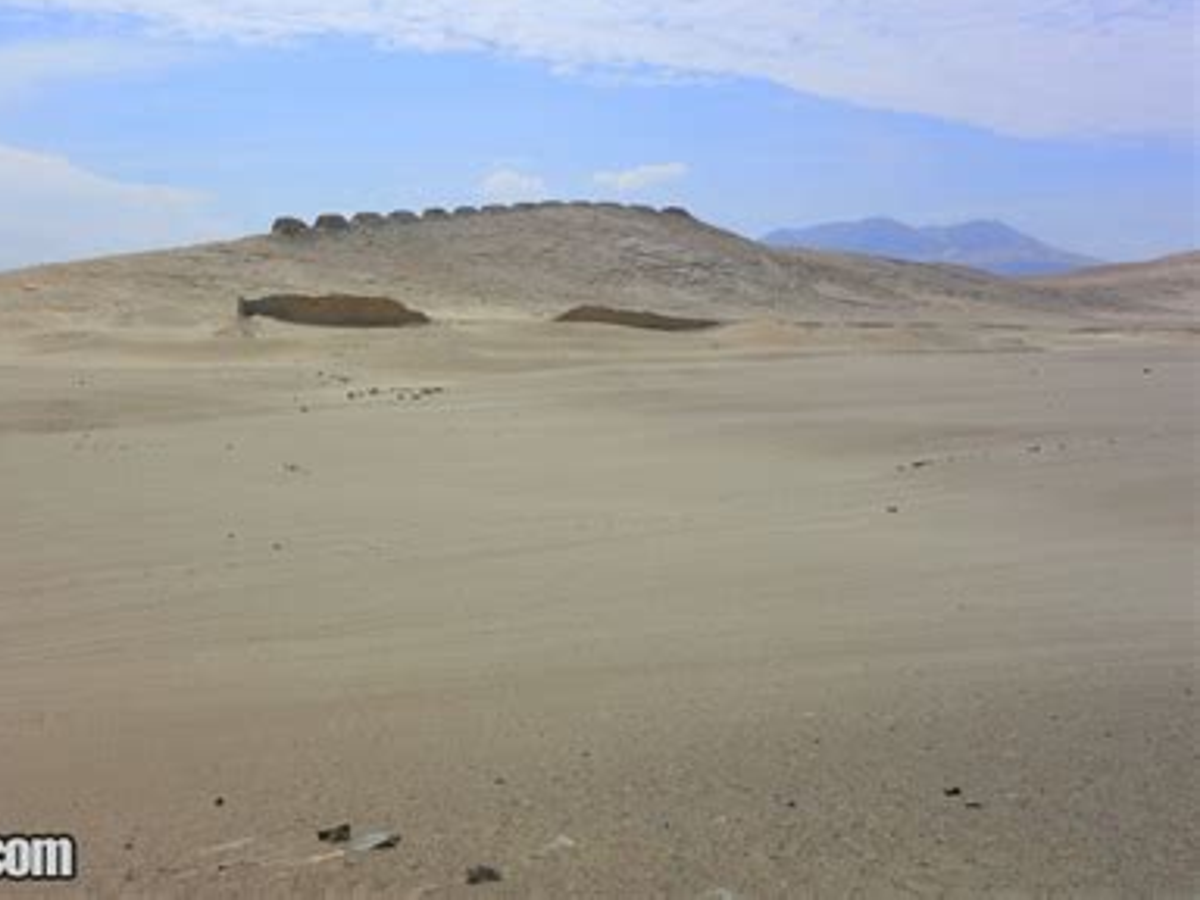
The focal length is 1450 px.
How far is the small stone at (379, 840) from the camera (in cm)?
342.6
